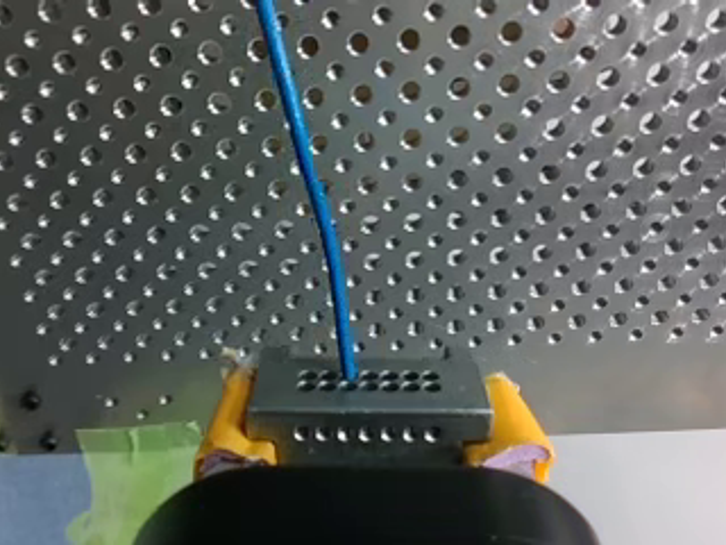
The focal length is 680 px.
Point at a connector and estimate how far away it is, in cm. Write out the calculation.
Location: (370, 393)
Edge pixels: (251, 403), (489, 410)
Apparent span = √((489 − 251)² + (410 − 403)²) = 238 px
True span ≈ 4.4 cm
Depth = focal length × true span ÷ apparent span = 680 × 4.4 ÷ 238 = 12.6 cm
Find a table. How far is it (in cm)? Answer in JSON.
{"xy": [613, 228], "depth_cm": 31.8}
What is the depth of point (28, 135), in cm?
29.6
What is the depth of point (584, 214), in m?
0.315
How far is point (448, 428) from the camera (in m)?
0.125
